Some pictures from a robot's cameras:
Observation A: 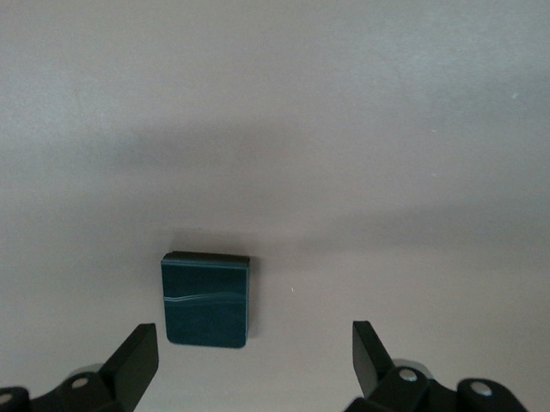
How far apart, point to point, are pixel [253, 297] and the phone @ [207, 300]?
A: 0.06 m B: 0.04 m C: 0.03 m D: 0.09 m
B
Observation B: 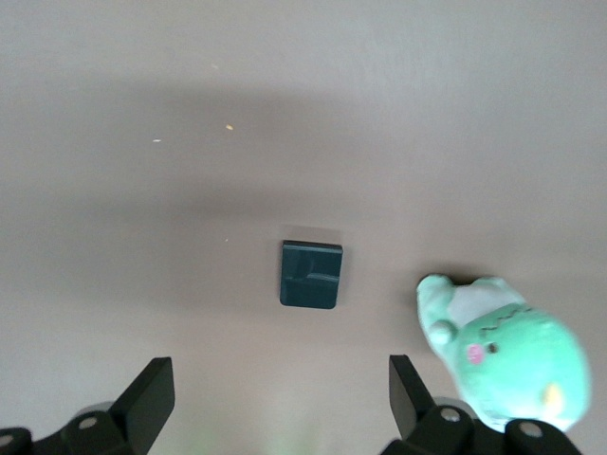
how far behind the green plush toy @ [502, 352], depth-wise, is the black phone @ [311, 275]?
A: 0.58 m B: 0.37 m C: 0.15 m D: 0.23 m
C
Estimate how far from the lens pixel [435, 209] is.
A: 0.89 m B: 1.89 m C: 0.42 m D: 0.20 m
C
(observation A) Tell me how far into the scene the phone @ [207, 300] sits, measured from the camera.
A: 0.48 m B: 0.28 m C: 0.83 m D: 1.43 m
B
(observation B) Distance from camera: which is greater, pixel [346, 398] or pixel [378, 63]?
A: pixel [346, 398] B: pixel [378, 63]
A
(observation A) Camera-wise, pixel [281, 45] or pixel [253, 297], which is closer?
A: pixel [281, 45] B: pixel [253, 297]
A
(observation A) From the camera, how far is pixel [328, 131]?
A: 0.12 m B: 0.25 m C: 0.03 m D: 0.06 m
B
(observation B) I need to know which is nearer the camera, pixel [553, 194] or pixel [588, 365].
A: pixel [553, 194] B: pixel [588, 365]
A
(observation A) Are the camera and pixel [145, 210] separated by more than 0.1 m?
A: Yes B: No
A
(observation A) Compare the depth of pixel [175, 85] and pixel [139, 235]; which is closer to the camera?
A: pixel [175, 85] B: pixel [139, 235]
A
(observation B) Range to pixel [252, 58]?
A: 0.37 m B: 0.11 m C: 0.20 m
A
